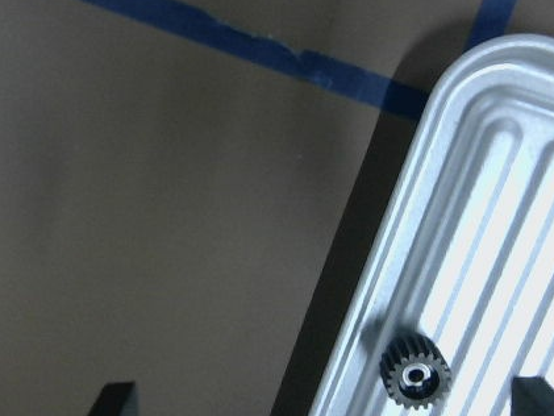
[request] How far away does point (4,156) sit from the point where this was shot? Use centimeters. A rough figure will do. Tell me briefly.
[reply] About 20 cm from the camera.
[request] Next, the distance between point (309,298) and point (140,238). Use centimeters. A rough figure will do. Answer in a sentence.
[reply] That's roughly 6 cm.
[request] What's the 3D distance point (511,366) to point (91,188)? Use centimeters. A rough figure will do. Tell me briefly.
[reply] Around 15 cm, point to point.
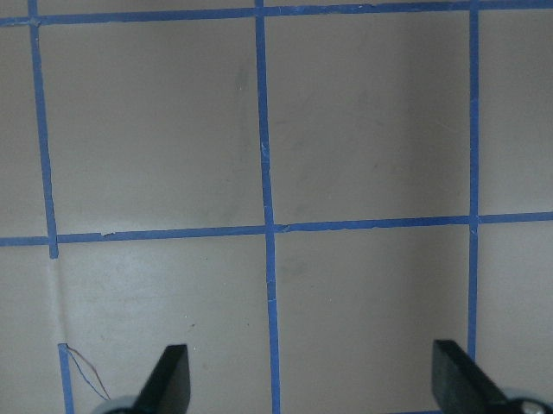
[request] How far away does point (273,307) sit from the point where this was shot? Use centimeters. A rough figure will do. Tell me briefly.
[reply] About 47 cm from the camera.
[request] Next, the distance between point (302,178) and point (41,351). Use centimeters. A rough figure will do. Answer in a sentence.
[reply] That's roughly 36 cm.
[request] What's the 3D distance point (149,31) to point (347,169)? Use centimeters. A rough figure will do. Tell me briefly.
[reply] Around 26 cm, point to point.
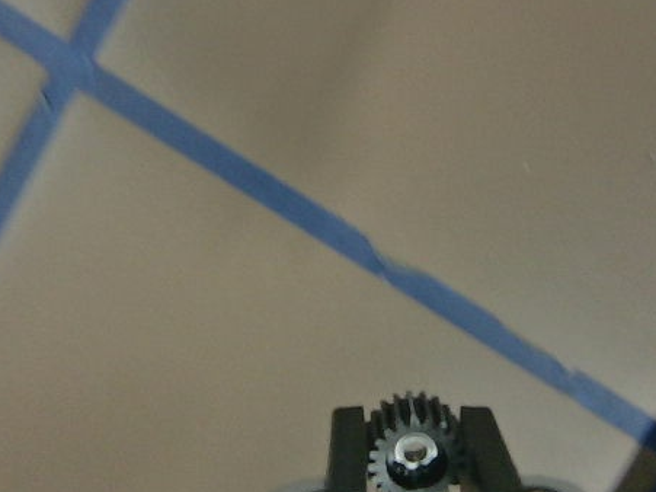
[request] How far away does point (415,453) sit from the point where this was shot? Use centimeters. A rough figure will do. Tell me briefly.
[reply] About 14 cm from the camera.
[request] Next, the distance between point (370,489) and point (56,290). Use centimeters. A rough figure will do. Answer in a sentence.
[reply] That's roughly 14 cm.
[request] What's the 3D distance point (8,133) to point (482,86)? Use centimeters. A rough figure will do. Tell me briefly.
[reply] Around 15 cm, point to point.
